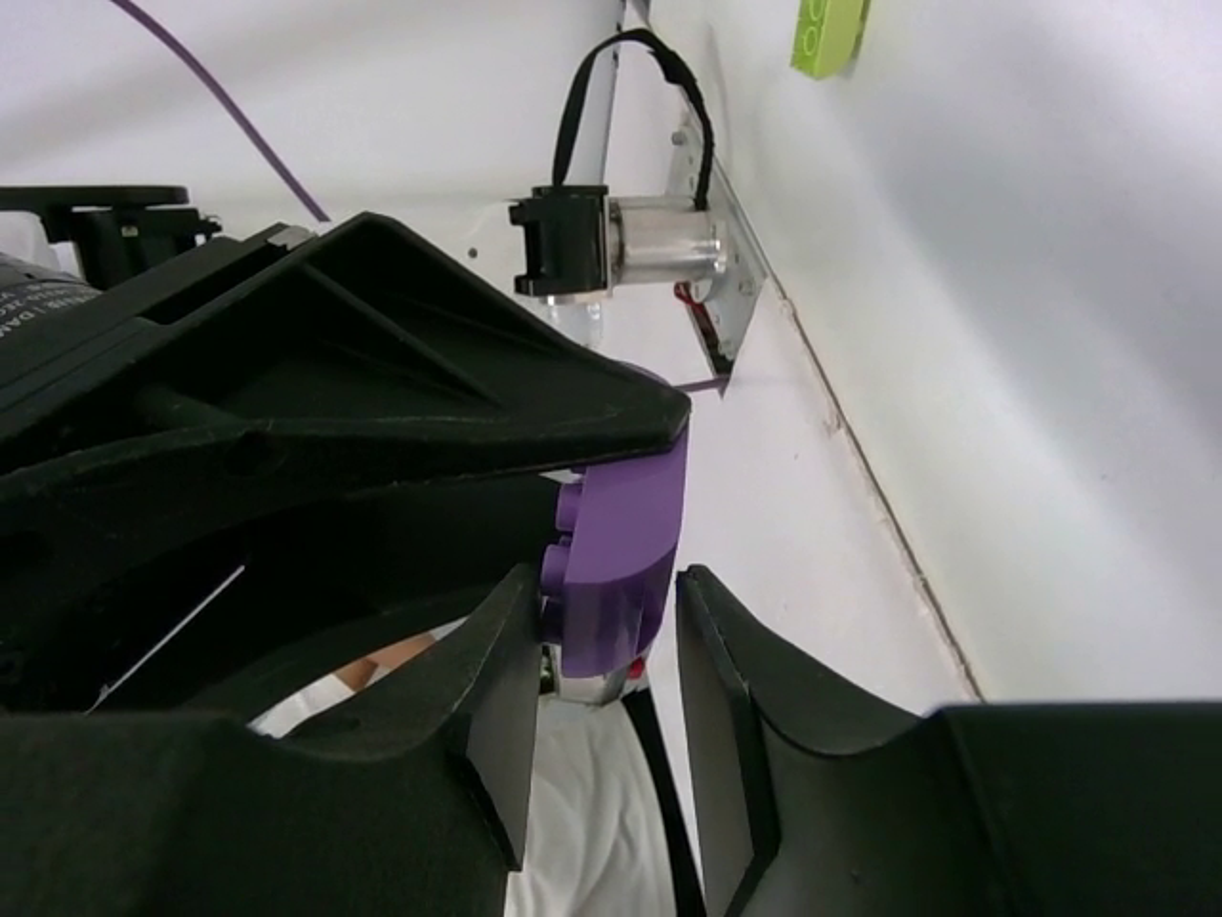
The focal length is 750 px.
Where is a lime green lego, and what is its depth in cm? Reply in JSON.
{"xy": [816, 58], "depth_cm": 38.5}
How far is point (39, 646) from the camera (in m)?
0.12
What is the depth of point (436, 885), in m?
0.06
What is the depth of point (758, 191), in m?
0.51
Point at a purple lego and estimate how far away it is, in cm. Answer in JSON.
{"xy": [608, 572], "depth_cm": 13.2}
